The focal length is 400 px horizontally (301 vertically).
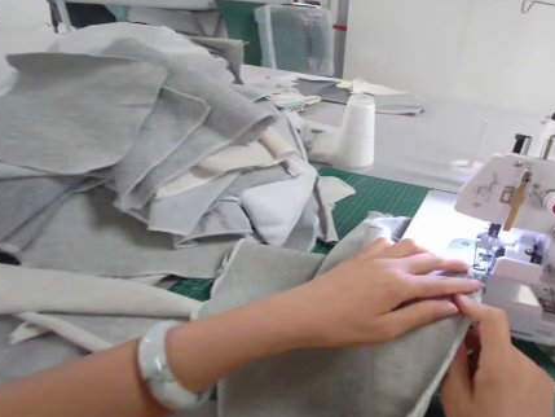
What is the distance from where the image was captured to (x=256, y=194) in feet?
1.847

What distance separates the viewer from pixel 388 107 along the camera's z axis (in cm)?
105.5

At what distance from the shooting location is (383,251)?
0.324m

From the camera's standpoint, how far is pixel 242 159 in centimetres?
57.3

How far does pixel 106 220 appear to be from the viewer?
0.581 m

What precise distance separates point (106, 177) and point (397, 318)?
0.405 m

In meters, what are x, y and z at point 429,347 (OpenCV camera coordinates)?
(0.108, 0.136, 0.296)

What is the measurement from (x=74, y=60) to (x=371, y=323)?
19.77 inches

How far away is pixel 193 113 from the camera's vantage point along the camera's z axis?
0.542 m

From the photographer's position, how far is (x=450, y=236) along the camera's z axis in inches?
15.31

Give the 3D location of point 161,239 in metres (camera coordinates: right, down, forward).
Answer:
(-0.122, 0.044, 0.558)

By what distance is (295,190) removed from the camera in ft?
1.921

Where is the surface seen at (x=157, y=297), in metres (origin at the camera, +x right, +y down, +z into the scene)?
(-0.105, 0.110, 0.482)

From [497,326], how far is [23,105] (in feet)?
1.885

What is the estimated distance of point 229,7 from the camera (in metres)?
2.768
